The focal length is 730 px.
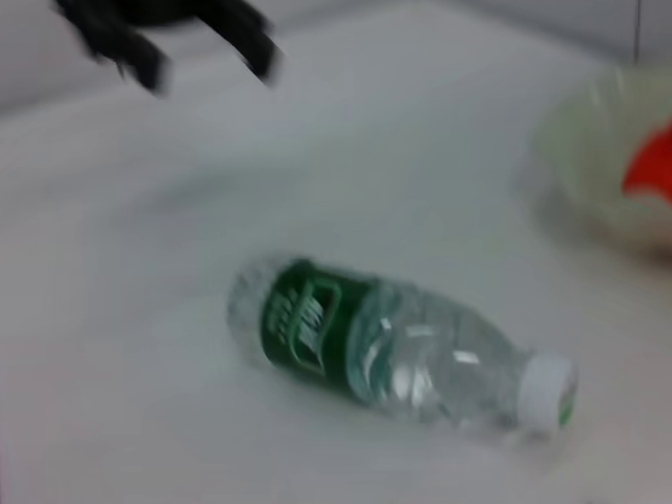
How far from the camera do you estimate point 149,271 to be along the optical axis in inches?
20.67

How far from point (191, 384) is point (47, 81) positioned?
572mm

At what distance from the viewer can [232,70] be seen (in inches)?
33.47

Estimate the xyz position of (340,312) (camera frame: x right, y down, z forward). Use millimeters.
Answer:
(2, 29, 356)

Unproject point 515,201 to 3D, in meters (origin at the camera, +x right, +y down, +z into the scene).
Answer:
(0.129, -0.036, 0.522)

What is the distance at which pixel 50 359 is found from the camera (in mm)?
459

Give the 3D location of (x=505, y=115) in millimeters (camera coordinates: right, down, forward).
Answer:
(149, -120, 639)

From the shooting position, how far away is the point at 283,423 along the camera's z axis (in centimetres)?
37.9

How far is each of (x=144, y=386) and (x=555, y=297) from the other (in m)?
0.242

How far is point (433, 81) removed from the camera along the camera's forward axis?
0.726 m

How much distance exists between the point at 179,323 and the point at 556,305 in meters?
0.232

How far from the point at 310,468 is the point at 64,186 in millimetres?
416

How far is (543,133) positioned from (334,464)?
0.860 feet

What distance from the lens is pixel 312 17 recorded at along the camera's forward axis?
951mm

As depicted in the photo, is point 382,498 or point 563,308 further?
point 563,308

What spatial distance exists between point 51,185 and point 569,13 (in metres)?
0.528

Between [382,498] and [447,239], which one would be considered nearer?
[382,498]

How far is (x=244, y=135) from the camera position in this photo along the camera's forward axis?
2.269ft

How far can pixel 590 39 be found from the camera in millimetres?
725

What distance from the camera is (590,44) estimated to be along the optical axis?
72.7 centimetres

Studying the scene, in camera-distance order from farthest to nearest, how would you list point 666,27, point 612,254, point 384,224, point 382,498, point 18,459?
point 666,27 > point 384,224 > point 612,254 > point 18,459 > point 382,498

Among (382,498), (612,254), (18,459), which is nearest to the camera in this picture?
(382,498)
